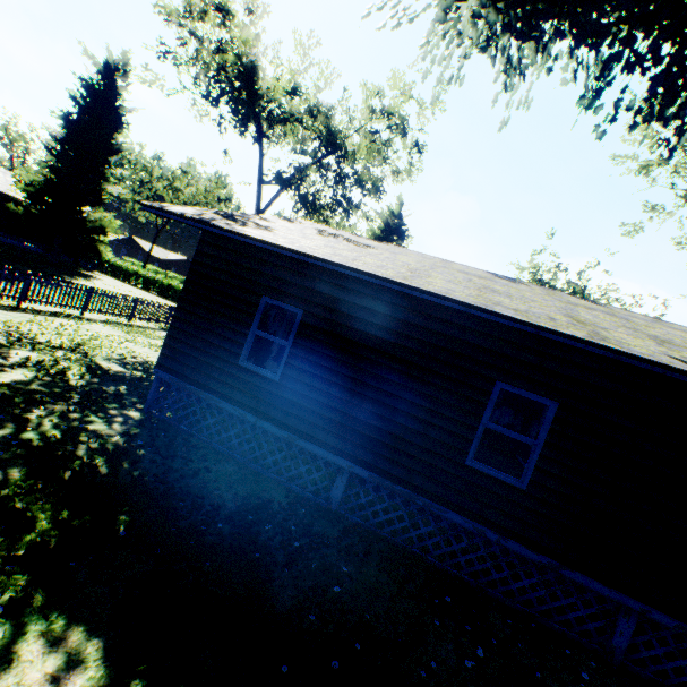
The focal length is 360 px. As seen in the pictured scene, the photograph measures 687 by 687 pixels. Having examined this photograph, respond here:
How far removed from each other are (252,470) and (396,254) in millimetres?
6518

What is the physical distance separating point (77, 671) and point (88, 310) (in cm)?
1865

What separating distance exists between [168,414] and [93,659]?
20.4 ft

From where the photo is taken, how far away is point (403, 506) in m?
6.86

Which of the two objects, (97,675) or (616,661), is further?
(616,661)

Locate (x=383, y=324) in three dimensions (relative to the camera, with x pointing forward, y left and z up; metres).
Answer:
(7.11, -0.78, 0.38)

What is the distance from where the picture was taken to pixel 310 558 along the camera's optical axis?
5.55 meters

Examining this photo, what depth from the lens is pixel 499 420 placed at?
15.6 m

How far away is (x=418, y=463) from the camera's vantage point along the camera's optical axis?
265 inches

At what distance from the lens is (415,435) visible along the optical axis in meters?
6.79

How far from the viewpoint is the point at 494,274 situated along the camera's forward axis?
1122cm

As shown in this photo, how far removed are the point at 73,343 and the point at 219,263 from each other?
710 centimetres

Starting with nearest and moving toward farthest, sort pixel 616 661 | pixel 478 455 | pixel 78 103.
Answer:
pixel 616 661
pixel 478 455
pixel 78 103

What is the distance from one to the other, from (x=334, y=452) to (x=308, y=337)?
7.76 ft

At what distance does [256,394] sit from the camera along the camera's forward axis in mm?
7778

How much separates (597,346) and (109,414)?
908 cm

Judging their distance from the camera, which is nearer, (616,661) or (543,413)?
(616,661)

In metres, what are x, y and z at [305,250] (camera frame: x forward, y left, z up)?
(6.42, 0.68, 1.64)

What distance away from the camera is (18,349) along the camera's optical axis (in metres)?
9.57

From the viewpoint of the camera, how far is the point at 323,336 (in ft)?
24.4

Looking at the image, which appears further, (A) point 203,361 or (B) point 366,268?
(A) point 203,361

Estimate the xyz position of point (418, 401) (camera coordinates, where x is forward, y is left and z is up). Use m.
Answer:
(6.82, -1.41, -1.09)

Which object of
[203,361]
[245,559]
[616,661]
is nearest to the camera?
[245,559]
